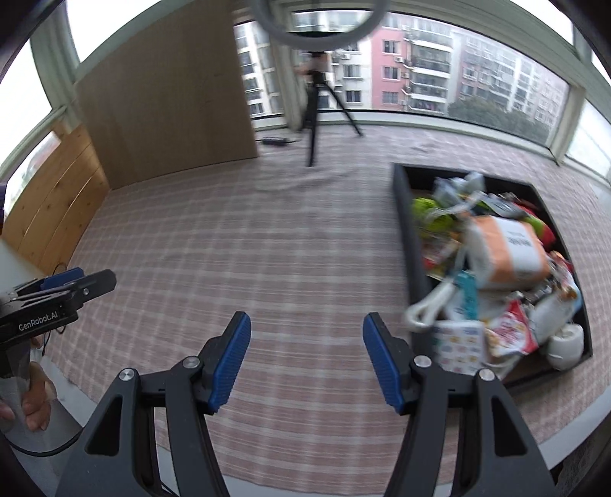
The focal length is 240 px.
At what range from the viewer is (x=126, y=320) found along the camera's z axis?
0.980ft

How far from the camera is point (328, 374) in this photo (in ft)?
0.78

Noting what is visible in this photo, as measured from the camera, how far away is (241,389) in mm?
234

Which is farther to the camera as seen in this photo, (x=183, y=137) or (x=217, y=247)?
(x=183, y=137)

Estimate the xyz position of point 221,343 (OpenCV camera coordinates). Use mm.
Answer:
(-34, 36, 86)

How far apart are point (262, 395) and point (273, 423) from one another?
0.118 feet

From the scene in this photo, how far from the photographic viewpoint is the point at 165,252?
1.200ft

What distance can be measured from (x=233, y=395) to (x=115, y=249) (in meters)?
0.42

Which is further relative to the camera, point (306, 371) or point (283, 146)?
point (283, 146)

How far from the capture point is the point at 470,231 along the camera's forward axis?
0.23 m

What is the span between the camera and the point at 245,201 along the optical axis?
0.40 metres

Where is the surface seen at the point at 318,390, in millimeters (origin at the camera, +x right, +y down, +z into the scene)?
(14, 150, 227)

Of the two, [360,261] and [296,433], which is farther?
[360,261]

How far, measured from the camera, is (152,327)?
0.944 feet

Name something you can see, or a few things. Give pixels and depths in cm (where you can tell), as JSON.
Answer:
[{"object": "container", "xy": [401, 214], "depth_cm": 32.6}, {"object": "counter", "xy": [290, 245], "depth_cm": 33.8}, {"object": "white loop handle", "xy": [424, 310], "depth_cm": 19.5}, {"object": "orange-and-white bag", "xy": [508, 249]}]

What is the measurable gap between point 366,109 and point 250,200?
1.309 ft

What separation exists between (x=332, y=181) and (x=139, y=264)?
0.39 meters

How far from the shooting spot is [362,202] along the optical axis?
36.7cm
